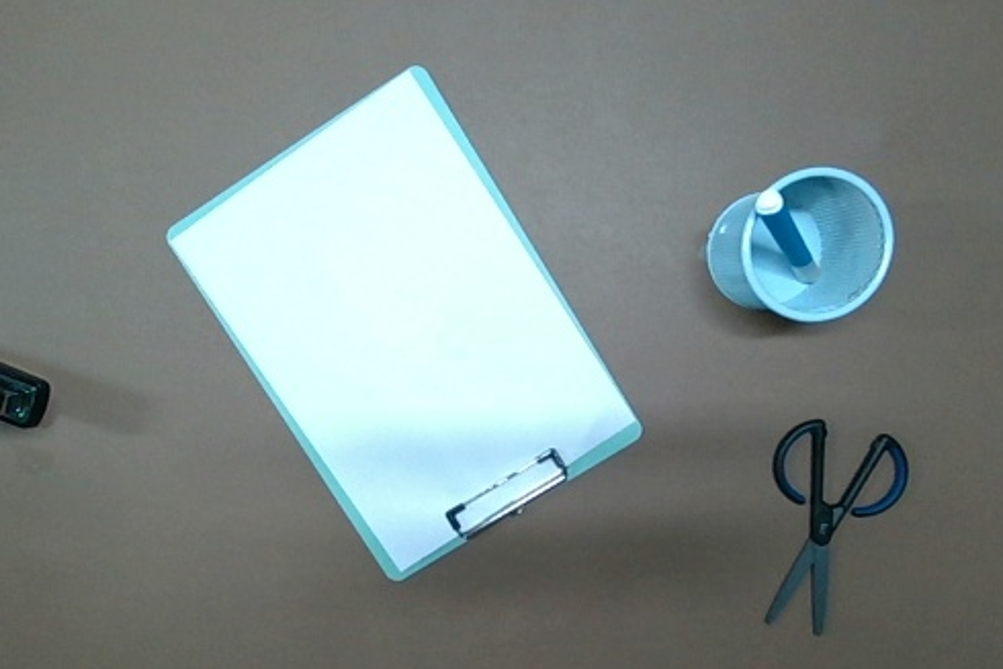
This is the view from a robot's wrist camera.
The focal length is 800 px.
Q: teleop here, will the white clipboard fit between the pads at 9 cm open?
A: No.
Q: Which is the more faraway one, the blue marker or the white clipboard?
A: The white clipboard.
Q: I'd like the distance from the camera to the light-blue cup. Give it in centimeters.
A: 54.1 cm.
